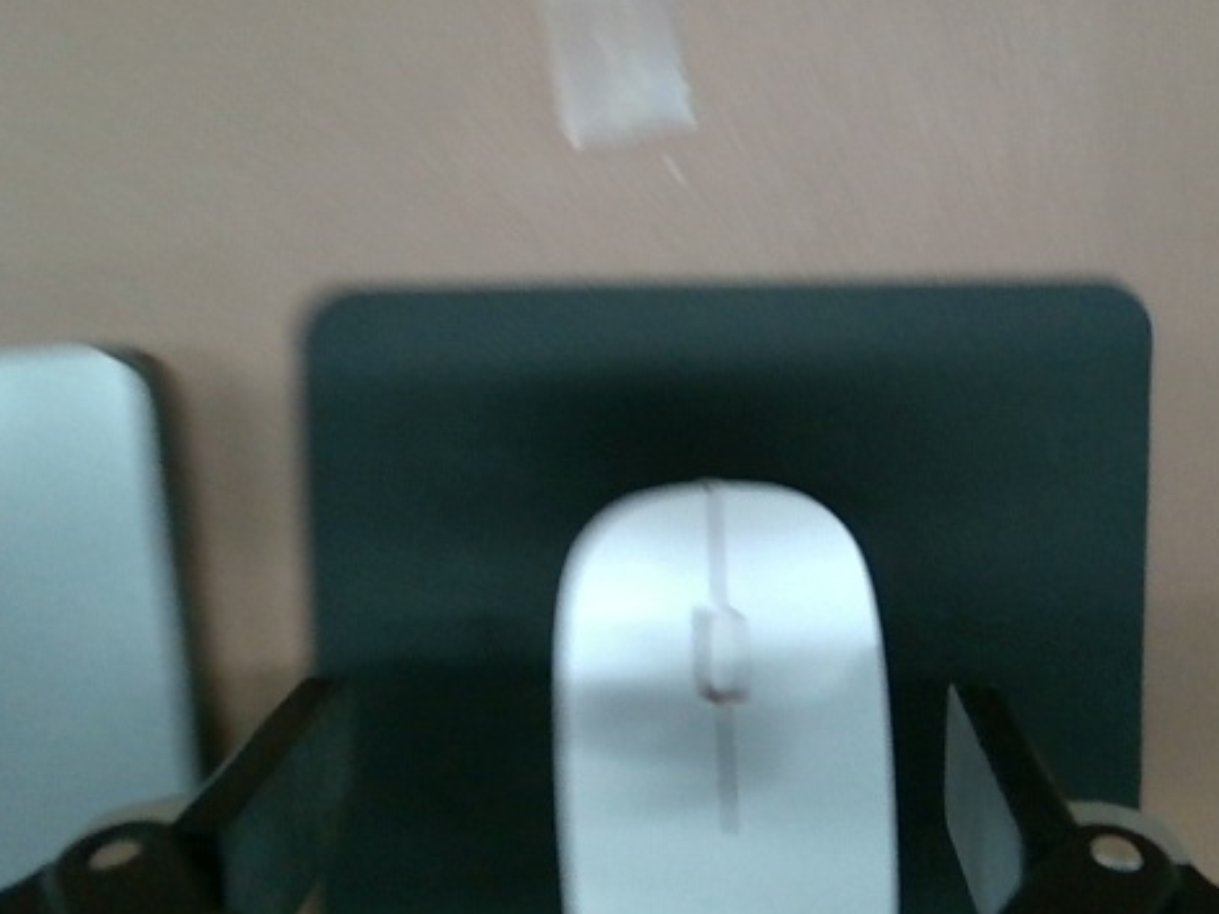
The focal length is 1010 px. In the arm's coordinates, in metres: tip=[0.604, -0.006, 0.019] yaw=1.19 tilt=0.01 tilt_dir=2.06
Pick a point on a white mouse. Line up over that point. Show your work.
White mouse: pixel (723, 744)
Going straight down, the gripper lands at: (660, 657)
Offset right in the image ≈ 0.012 m
Offset up in the image ≈ -0.014 m
Image right, in the arm's axes = (cos(yaw), sin(yaw)) = (cos(1.19), sin(1.19)) = (0.372, 0.928)
Image up, in the arm's axes = (-sin(yaw), cos(yaw)) = (-0.928, 0.372)
Move = offset right · image right + offset up · image up = 0.012 · (0.372, 0.928) + (-0.014) · (-0.928, 0.372) = (0.017, 0.006) m
Goal = tip + move = (0.604, -0.006) + (0.017, 0.006) = (0.621, 0.000) m
Distance to move = √(0.017² + 0.006²) = 0.018 m
Lined up before the move (within 0.02 m)? 0.018 < 0.02, so yes
